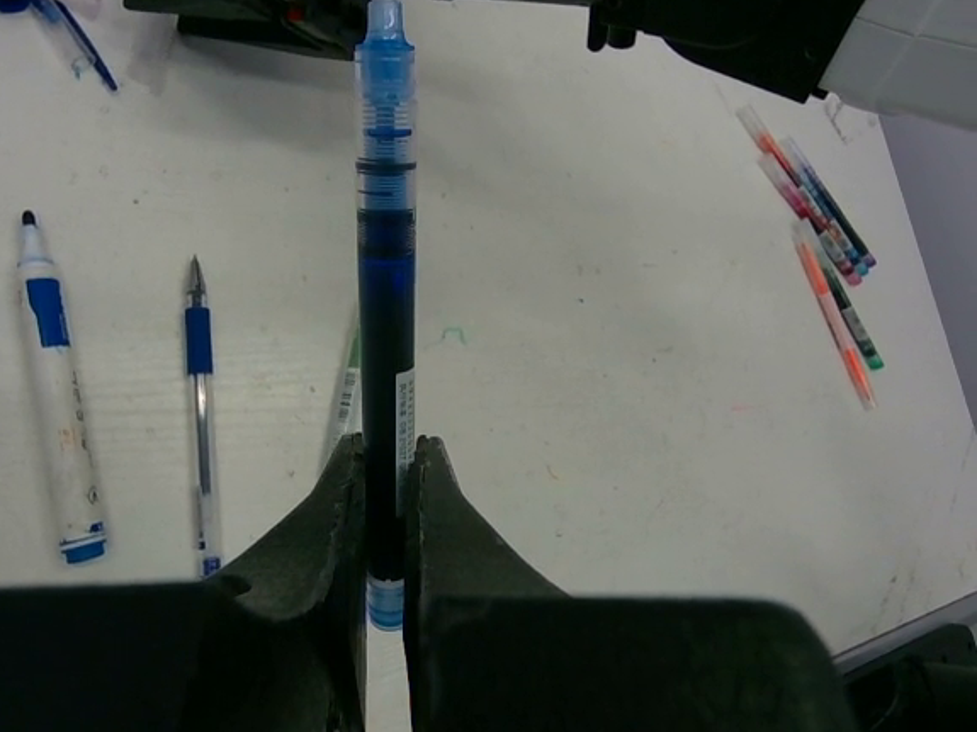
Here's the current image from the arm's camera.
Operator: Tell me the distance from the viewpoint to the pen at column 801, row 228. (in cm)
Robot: 55.2cm.
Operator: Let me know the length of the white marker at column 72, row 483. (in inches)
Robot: 5.5in.
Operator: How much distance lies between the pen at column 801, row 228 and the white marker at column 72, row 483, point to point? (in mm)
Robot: 556mm.
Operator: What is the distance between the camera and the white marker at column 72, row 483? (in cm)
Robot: 24.1cm.
